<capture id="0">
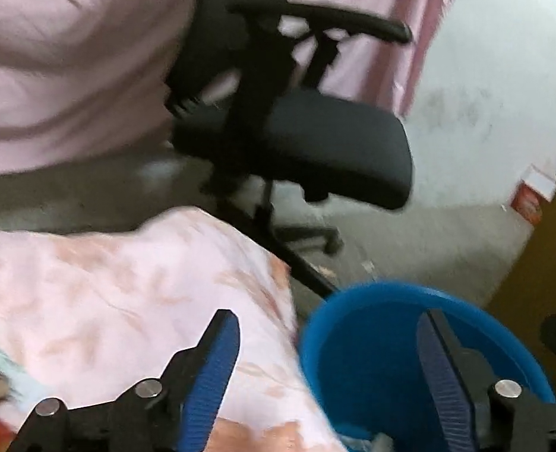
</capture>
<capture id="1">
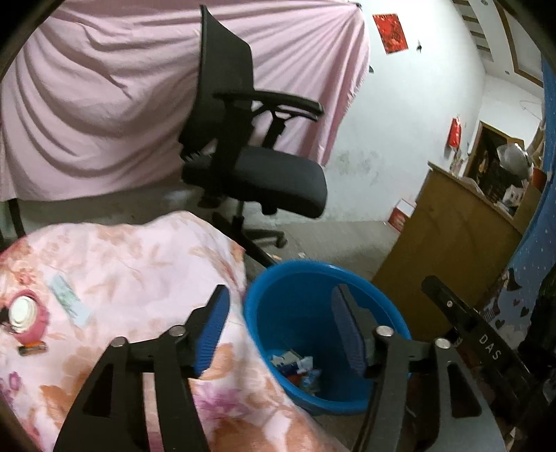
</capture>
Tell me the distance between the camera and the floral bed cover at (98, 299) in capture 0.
0.217 m from the camera.

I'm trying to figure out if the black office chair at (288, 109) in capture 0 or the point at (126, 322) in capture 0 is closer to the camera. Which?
That would be the point at (126, 322) in capture 0.

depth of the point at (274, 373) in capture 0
About 0.202 m from the camera.

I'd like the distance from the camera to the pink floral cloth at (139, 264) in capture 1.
0.185 m.

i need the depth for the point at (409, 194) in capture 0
0.534 m from the camera.

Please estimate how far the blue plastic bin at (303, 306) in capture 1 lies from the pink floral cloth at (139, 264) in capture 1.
Around 0.313 m, point to point.

